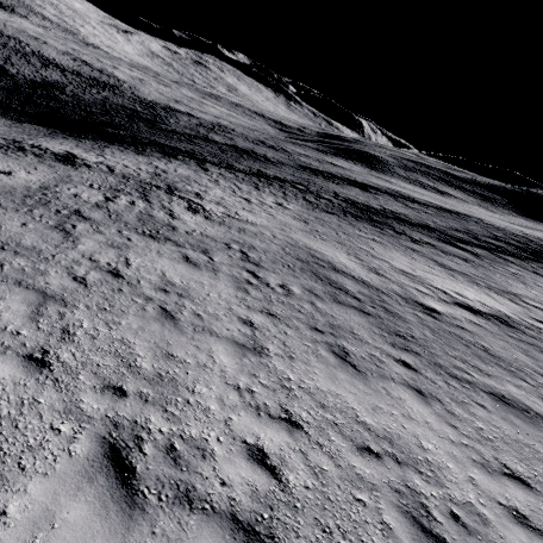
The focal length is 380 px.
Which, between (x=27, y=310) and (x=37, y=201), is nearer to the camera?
(x=27, y=310)

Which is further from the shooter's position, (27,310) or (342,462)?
(27,310)

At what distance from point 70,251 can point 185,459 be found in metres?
7.33

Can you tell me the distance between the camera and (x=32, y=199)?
1353 cm

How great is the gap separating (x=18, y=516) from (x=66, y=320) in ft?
12.8

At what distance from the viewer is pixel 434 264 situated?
80.8ft

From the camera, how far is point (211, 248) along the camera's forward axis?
14284 millimetres

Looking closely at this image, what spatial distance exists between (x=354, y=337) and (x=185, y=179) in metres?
22.3

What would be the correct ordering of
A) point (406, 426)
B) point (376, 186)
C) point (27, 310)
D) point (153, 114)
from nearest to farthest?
point (27, 310) < point (406, 426) < point (376, 186) < point (153, 114)

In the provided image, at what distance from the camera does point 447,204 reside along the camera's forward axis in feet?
188

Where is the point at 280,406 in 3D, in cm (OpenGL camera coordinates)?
(13, -235, -661)

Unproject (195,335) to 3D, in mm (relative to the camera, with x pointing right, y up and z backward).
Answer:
(-1625, -1355, -7919)

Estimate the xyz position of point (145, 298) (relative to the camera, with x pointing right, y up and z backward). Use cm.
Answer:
(-300, -64, -874)

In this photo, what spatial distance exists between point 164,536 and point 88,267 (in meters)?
7.16

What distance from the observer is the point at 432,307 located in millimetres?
15925

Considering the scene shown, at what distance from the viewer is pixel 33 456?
4104 mm

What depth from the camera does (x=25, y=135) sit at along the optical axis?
114 ft

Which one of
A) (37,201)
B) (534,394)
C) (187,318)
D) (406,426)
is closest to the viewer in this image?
(406,426)

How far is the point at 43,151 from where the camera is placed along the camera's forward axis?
26.1 meters

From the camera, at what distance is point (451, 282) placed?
21.7m

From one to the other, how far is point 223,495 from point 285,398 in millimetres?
2512

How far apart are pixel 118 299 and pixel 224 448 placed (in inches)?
177

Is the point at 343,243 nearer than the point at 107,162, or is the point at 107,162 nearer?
the point at 343,243
